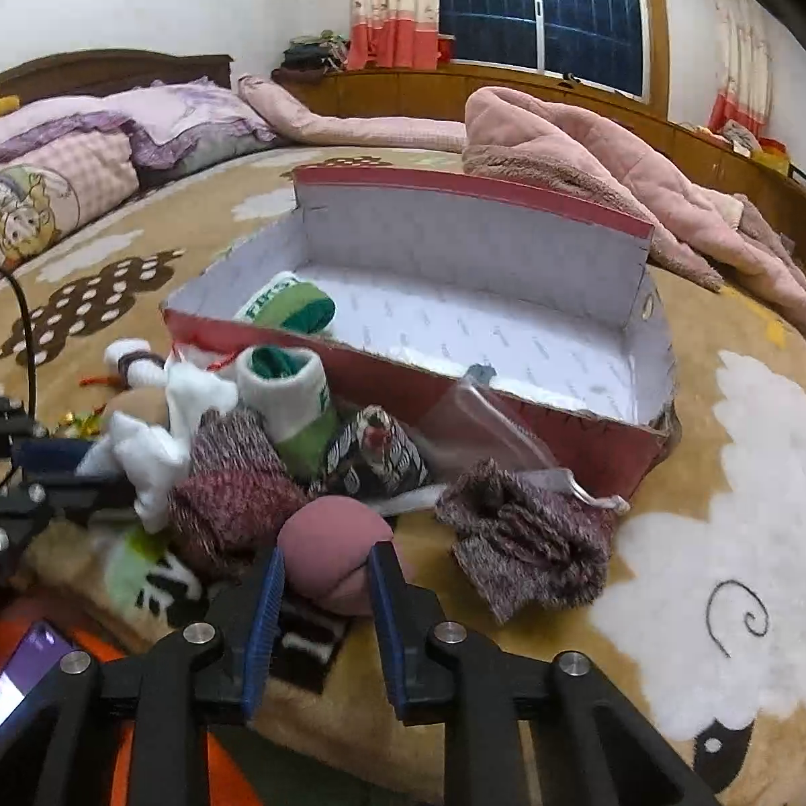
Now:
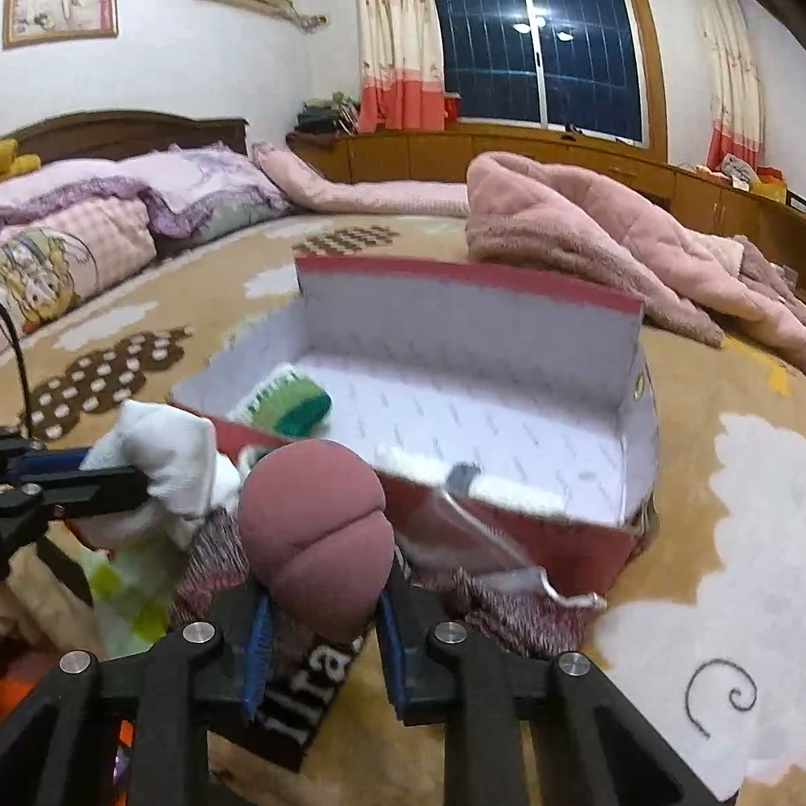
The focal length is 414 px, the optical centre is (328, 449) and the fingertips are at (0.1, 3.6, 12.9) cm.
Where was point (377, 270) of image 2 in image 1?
[378, 183]
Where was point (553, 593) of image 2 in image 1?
[580, 492]
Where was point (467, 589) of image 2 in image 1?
[499, 480]
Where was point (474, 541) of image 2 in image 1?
[497, 438]
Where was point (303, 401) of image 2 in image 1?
[305, 304]
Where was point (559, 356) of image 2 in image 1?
[566, 275]
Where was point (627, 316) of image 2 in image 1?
[635, 240]
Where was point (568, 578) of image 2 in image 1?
[595, 477]
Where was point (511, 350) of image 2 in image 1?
[517, 267]
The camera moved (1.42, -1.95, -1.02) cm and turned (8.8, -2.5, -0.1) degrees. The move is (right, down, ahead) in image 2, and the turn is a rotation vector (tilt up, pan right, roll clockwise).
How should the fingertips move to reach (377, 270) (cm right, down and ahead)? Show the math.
In image 1: (378, 183)
Lens distortion: too large to triangulate
Depth ≈ 29.6 cm
Right of the camera ≈ 3.8 cm
Down from the camera ≈ -13.8 cm
From the fingertips = (right, down, depth) - fingertips = (3.8, -13.8, 29.6) - (0.1, 3.6, 12.9) = (3.7, -17.4, 16.7) cm
Between the fingers? no
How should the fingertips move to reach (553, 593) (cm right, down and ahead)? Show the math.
In image 1: (580, 492)
Lens distortion: large, but it has little effect on this depth
With the camera's turn undone = (580, 492) rotated by (-8.8, 2.5, 0.1) degrees = (613, 561)
Parallax in x = 613 - 553 = 60 px
Pixels from centre = 613 - 328 = 285 px
Depth = (focal length · move right - pixels from centre · move ahead) / parallax = (414 · 1.42 - 285 · (-1.02)) / 60 = (587.88 - (-290.7)) / 60 = 878.58 / 60 = 14.6 cm
Right of the camera ≈ 9.3 cm
Down from the camera ≈ 6.0 cm
From the fingertips = (right, down, depth) - fingertips = (9.3, 6.0, 14.6) - (0.1, 3.6, 12.9) = (9.2, 2.4, 1.7) cm
Between the fingers? no
